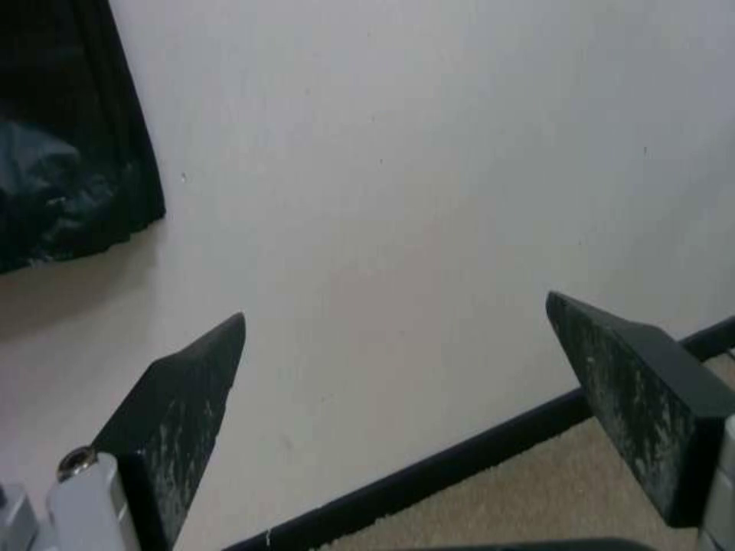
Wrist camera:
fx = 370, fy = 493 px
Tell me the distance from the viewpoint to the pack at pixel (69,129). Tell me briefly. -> Somewhere near 0.340 meters.
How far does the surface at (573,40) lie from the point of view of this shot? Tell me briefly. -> Somewhere near 0.541 meters.
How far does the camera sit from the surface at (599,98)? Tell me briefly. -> Roughly 0.579 meters from the viewpoint.
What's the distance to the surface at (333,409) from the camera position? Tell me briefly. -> Around 0.554 meters.
